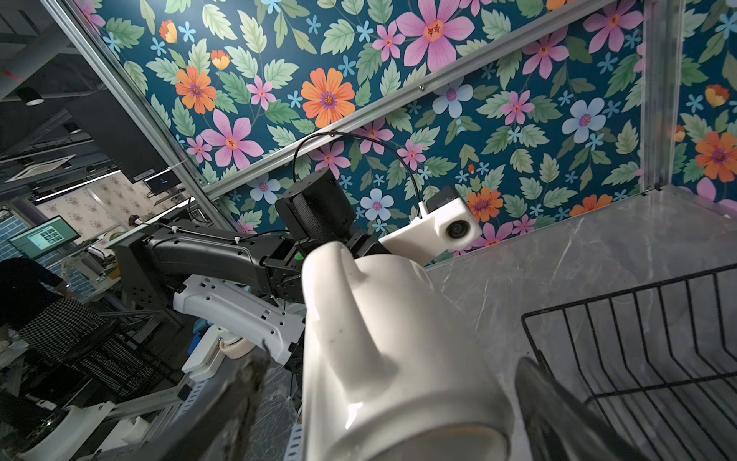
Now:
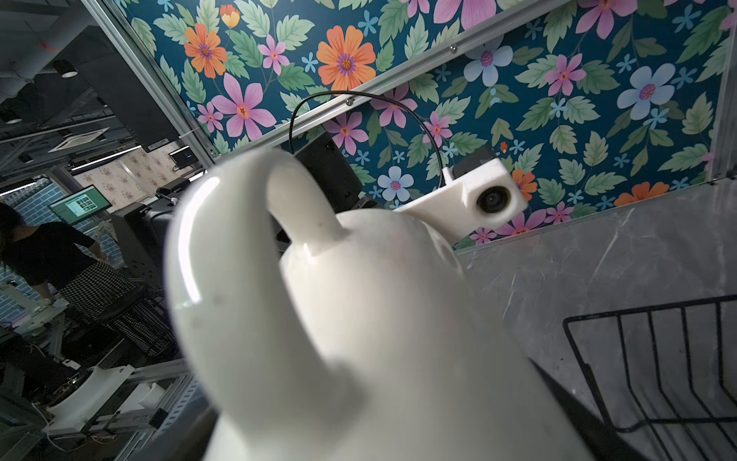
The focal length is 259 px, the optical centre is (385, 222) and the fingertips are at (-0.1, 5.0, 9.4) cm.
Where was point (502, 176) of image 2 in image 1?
[463, 213]
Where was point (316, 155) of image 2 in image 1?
[320, 190]
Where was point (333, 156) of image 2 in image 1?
[334, 190]
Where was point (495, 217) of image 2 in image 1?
[459, 241]
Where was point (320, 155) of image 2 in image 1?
[324, 189]
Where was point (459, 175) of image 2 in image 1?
[432, 209]
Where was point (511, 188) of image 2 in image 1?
[469, 221]
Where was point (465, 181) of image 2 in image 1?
[435, 216]
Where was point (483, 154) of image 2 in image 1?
[448, 192]
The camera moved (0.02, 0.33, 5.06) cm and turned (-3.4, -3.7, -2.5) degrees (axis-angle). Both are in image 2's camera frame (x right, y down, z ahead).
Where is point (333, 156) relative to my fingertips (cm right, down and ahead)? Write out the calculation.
Match in image 1: (334, 190)
Lens distortion: small, but non-square pixels can throw off triangulation
Depth by eye: about 22.7 cm
Right of the camera: about -4.6 cm
Down from the camera: about -5.4 cm
From the fingertips = (right, down, depth) - fingertips = (-4.6, -5.4, 22.7) - (-0.1, 5.0, 9.4) = (-4.5, -10.4, 13.3) cm
Would the fingertips close on that exact spot? no
